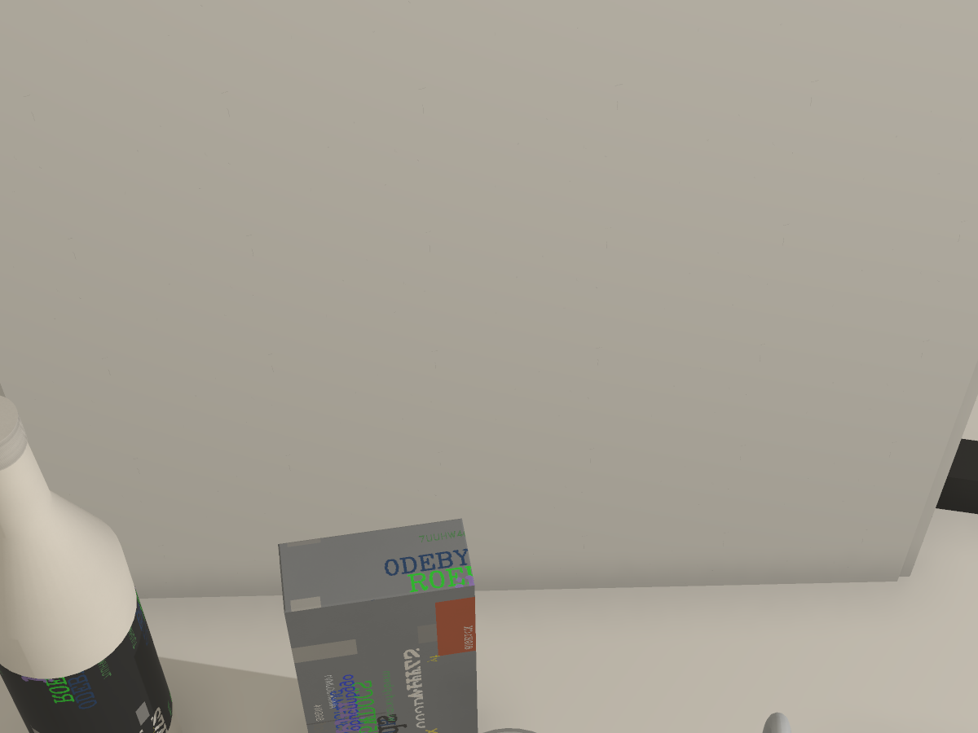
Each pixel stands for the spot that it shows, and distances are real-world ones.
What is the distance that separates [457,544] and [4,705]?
1.086ft

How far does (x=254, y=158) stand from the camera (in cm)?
66.5

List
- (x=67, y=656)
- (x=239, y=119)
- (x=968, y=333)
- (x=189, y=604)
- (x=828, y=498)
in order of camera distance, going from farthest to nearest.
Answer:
(x=189, y=604) > (x=828, y=498) > (x=968, y=333) > (x=67, y=656) > (x=239, y=119)

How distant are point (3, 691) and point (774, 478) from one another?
1.541 ft

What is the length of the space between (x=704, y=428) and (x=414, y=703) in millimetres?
214

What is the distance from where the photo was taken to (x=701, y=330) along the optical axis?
0.76m

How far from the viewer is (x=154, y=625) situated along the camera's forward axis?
0.92 metres

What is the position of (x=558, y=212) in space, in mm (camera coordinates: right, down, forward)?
(32, -71, 694)

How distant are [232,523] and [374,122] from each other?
31.3cm

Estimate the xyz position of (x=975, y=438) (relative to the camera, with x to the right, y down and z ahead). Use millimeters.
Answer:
(329, 49, 1012)

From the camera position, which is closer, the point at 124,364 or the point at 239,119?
the point at 239,119

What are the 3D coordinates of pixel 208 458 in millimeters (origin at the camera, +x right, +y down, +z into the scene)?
(-155, 51, 827)

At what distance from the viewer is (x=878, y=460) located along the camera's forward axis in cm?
84.3

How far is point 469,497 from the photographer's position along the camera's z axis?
860 millimetres

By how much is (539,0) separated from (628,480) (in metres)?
0.33

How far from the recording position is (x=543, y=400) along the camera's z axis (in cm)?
79.6

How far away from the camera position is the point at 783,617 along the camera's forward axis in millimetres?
920

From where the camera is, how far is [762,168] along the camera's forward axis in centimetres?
67.7

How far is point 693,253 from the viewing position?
0.72 m

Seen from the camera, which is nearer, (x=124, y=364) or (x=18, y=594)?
(x=18, y=594)

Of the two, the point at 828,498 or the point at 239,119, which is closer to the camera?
the point at 239,119

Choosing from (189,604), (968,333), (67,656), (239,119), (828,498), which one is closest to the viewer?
(239,119)

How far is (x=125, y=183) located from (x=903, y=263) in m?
0.37
